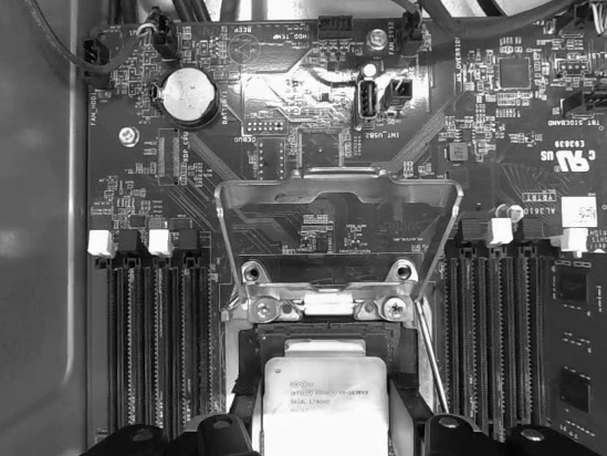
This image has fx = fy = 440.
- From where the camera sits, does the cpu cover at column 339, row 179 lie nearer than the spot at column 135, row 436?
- no
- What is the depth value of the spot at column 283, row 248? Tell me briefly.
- It's roughly 0.16 m from the lens.
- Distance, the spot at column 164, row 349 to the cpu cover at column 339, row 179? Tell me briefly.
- Close to 0.09 m.
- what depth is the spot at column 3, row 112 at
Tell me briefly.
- About 0.12 m.
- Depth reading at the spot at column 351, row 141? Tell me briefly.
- It's 0.16 m away.
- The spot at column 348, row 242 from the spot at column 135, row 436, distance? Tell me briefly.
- I'd say 0.09 m.
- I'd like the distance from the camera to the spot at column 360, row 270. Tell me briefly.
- Close to 0.16 m.
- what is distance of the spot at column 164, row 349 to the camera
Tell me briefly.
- 0.16 m or so.
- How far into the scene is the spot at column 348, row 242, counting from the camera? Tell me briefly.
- The spot at column 348, row 242 sits about 0.16 m away.
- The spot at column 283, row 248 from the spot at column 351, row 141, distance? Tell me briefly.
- ~0.05 m
